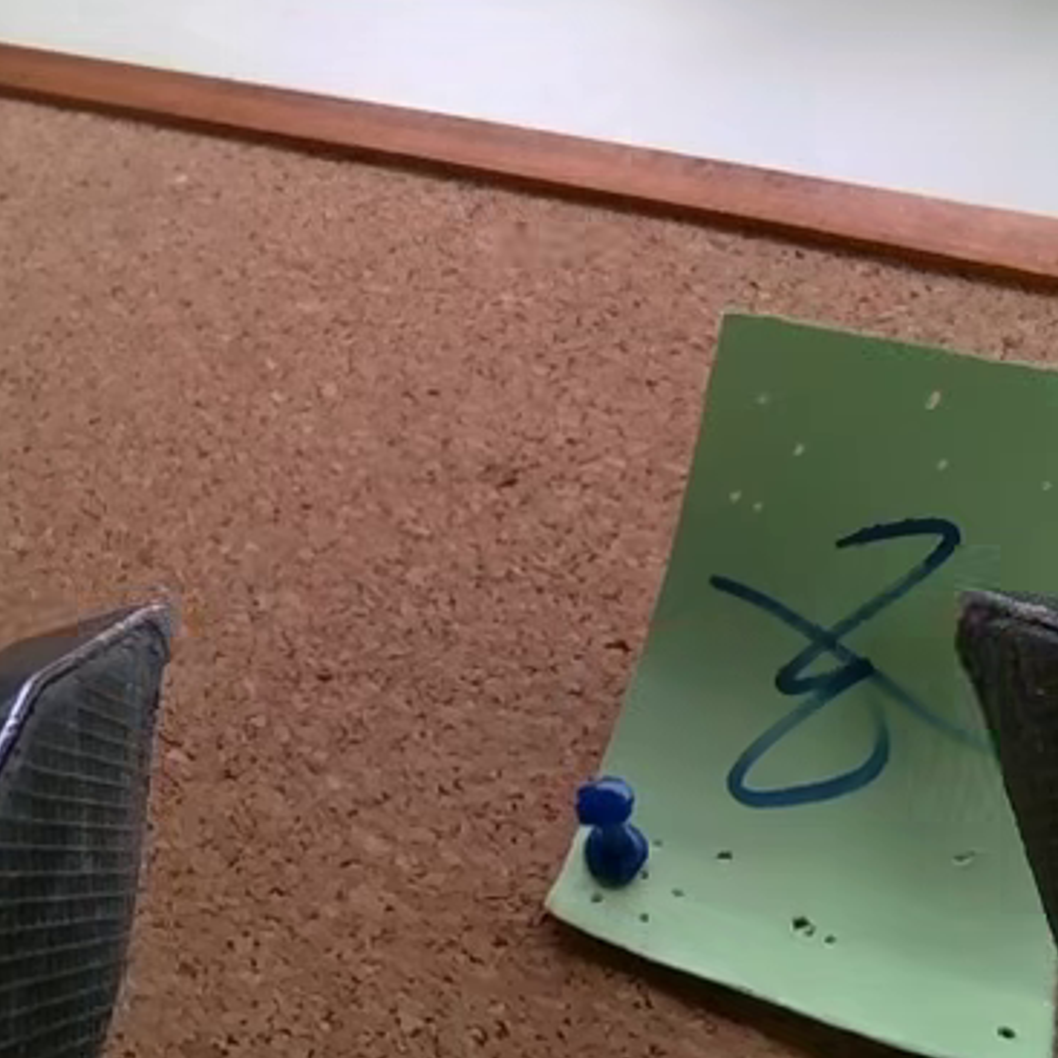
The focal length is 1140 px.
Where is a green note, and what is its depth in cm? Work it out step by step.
Location: (840, 877)
Edges: (796, 1008), (936, 348)
Apparent span = sqrt((936 - 796)^2 + (1008 - 348)^2) = 675 px
True span: about 7.6 cm
Depth = focal length * true span / apparent span = 1140 * 7.6 / 675 = 12.8 cm
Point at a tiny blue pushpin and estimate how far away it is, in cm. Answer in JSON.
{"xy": [615, 848], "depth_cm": 12.6}
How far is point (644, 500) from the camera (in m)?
0.166
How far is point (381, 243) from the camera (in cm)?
21.5
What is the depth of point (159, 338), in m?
0.202
